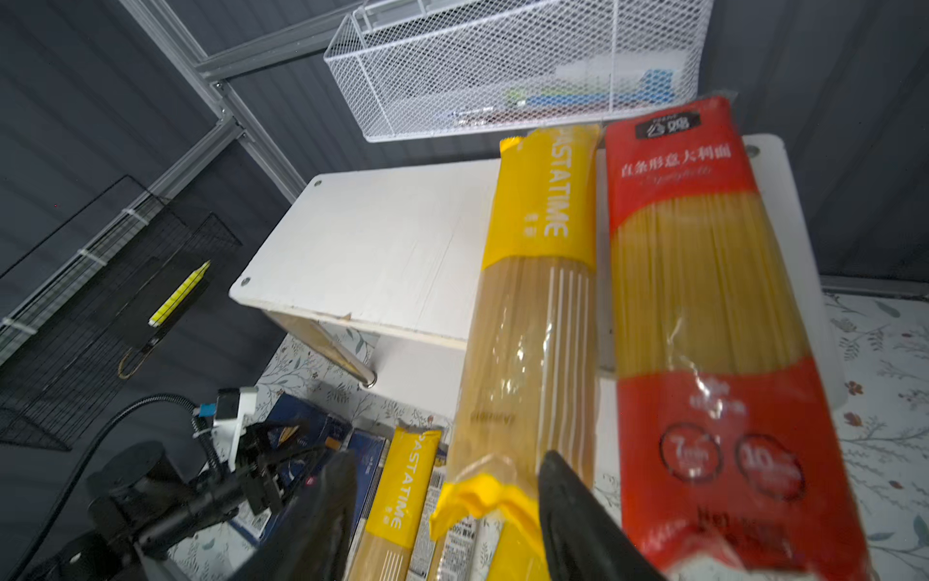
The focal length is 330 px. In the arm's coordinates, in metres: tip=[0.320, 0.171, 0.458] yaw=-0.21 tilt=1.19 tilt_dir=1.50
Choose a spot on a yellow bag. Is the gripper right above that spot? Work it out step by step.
Yellow bag: pixel (527, 400)
Where the gripper would land: (499, 508)
Error right in the image ≈ 0.021 m
Error up in the image ≈ 0.040 m
Image right, in the arm's axes = (cos(yaw), sin(yaw)) = (cos(-0.21), sin(-0.21)) = (0.978, -0.208)
Image up, in the arm's axes = (-sin(yaw), cos(yaw)) = (0.208, 0.978)
Move = error right × image right + error up × image up = 0.021 × (0.978, -0.208) + 0.040 × (0.208, 0.978) = (0.029, 0.035) m
Target = tip + move = (0.320, 0.171) + (0.029, 0.035) = (0.349, 0.206) m
Length of the move = √(0.029² + 0.035²) = 0.045 m
Lined up (within 0.02 m)? 0.045 ≥ 0.02, so no
